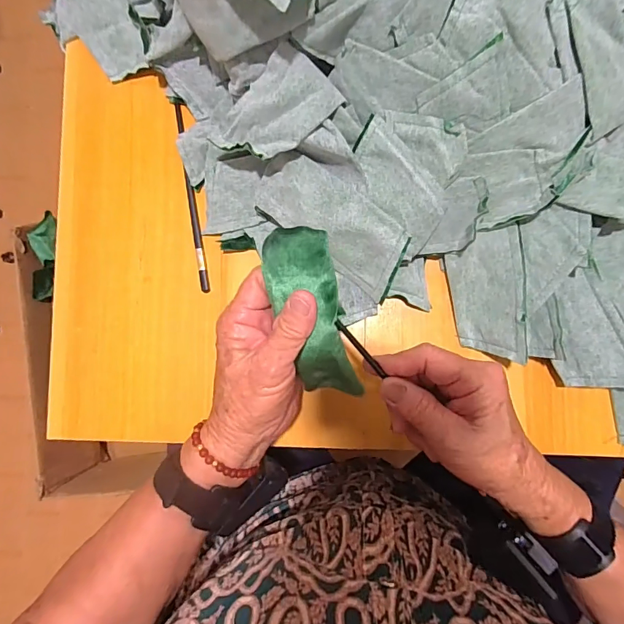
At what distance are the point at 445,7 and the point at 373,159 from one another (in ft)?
0.349

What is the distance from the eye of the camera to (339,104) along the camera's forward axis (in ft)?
1.042

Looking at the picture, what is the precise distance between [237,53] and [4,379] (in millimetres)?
1031

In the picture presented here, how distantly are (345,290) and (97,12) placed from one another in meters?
0.351

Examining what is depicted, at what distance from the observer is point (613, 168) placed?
334 mm

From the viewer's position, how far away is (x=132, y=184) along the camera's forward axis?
0.399 meters

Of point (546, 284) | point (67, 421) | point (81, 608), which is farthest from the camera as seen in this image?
point (67, 421)

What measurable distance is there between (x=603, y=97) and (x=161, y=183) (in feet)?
1.229

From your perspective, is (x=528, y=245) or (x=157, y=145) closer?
(x=528, y=245)

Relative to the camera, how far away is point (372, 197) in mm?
331

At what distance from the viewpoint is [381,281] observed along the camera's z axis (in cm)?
35.3

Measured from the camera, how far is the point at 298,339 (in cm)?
27.5

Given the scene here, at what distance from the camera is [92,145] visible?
0.399 metres

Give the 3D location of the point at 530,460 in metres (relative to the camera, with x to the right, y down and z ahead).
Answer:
(0.147, 0.100, 0.278)

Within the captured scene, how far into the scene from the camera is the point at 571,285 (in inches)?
13.60

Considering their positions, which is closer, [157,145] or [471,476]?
[471,476]

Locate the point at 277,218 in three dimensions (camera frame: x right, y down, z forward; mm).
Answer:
(-29, -80, 352)

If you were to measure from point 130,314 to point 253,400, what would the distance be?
18.9 cm

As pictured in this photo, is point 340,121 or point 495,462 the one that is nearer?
point 495,462

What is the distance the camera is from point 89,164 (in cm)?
39.8

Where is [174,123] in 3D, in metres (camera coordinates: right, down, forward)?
(-0.132, -0.182, 0.399)

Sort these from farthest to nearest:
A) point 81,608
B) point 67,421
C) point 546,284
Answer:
point 67,421 > point 546,284 > point 81,608

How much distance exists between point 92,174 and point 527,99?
0.380 meters
